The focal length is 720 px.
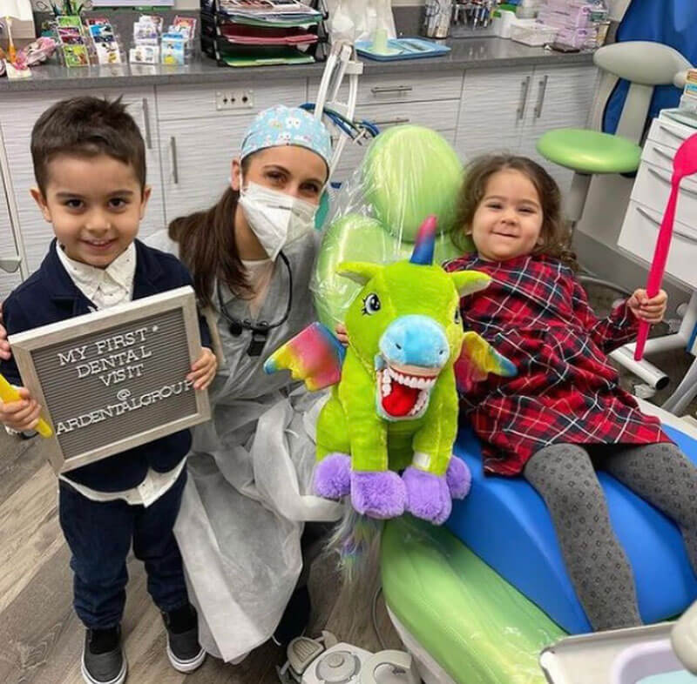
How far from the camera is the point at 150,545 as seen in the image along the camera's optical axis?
1409 millimetres

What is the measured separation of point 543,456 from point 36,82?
194cm

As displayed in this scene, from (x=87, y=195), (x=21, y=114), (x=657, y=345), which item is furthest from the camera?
(x=657, y=345)

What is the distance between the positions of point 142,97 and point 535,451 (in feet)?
6.13

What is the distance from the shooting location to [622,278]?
3.37m

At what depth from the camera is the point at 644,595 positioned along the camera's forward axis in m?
1.16

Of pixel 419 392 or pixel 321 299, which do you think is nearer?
pixel 419 392

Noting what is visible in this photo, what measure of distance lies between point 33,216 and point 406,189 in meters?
1.52

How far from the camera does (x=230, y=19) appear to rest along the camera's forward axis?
8.29 feet

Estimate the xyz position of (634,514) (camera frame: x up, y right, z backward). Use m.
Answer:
(-0.30, 0.49, -1.23)

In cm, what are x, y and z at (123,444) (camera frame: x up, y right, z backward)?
(-17, -36, -116)

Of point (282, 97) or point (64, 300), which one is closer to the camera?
point (64, 300)

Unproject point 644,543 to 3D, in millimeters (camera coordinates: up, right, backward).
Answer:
(-337, 494, -1193)

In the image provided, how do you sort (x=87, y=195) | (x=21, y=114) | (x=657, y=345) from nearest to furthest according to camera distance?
(x=87, y=195) < (x=21, y=114) < (x=657, y=345)

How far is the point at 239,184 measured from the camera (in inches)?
55.0

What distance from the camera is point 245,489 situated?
1.50 metres

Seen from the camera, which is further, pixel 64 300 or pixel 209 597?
pixel 209 597

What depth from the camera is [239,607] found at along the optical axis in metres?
1.44

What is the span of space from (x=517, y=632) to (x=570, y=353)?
1.71 feet

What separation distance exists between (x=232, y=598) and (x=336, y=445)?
46 cm

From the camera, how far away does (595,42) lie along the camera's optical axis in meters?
3.26

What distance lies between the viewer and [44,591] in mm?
1689

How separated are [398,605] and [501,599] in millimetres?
176
